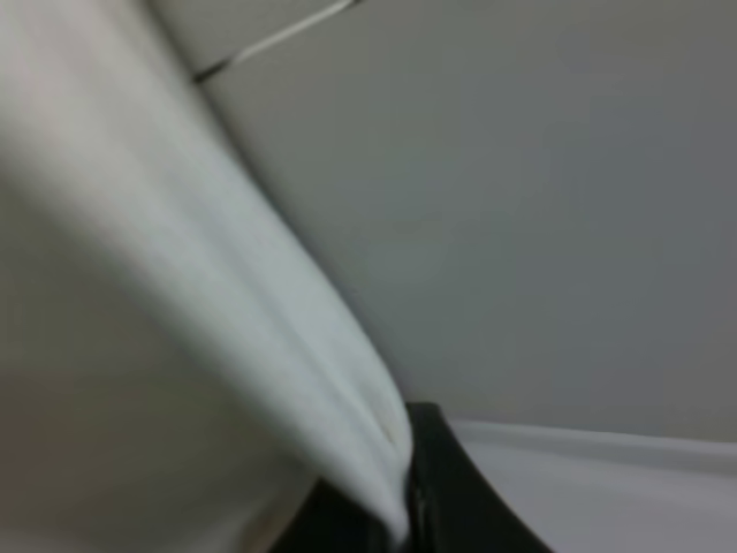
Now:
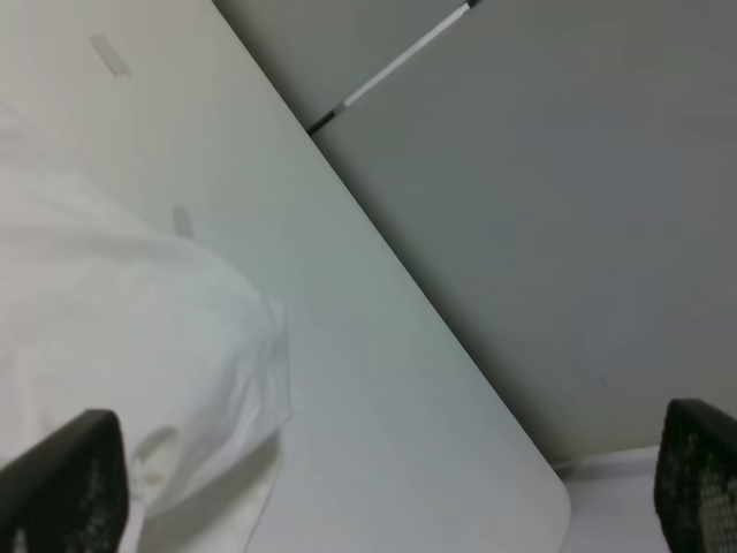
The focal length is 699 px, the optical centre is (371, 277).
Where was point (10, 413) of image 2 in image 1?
out of view
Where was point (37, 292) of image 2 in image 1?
out of view
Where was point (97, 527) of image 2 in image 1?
on the gripper
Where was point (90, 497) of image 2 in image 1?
on the gripper
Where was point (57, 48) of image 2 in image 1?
out of view
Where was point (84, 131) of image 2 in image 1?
out of view
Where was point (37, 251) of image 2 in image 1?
out of view
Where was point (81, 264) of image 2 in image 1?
out of view
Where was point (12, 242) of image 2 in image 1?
out of view
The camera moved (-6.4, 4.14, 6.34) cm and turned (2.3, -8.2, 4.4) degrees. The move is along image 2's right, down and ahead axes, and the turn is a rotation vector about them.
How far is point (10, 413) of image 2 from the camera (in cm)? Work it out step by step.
Match in image 1: out of view, so can't triangulate
Depth ≈ 39.0 cm
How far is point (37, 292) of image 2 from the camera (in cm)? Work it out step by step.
Match in image 1: out of view, so can't triangulate
Depth ≈ 41.8 cm
